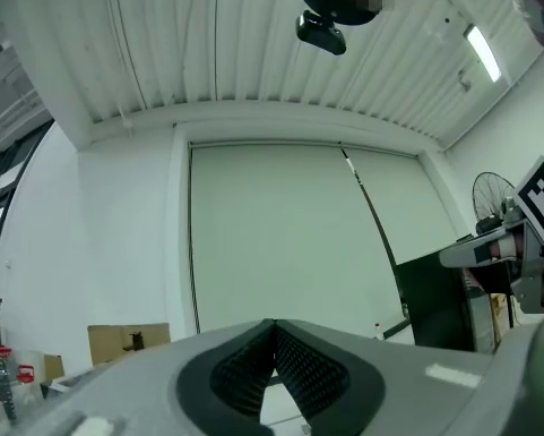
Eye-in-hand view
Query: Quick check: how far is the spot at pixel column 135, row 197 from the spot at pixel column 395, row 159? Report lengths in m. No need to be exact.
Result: 3.2 m
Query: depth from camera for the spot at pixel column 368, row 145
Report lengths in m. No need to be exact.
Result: 2.2 m
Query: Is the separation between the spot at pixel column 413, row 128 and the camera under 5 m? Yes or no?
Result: Yes
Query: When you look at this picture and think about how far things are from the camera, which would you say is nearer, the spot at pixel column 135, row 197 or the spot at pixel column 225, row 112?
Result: The spot at pixel column 135, row 197
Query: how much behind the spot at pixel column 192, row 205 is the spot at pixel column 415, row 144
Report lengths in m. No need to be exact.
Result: 0.9 m
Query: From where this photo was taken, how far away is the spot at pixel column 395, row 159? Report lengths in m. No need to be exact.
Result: 2.2 m
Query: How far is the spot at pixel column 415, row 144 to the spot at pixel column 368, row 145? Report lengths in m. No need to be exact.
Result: 1.0 m
